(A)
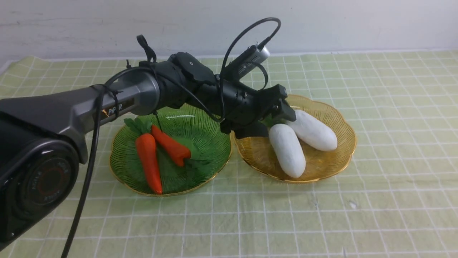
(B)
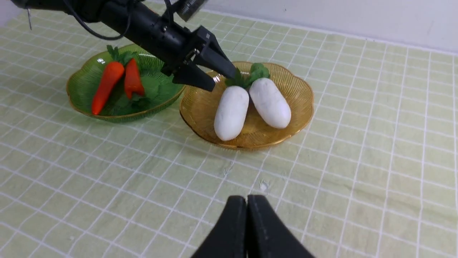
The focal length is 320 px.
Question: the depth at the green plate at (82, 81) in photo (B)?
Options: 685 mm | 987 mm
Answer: 685 mm

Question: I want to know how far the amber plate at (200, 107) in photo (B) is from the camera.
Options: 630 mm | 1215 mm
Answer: 630 mm

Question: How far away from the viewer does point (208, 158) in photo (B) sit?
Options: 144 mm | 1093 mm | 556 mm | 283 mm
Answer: 556 mm

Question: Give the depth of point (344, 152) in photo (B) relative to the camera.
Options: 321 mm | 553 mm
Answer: 553 mm

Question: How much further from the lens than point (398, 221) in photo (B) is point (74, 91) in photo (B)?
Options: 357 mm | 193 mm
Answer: 193 mm

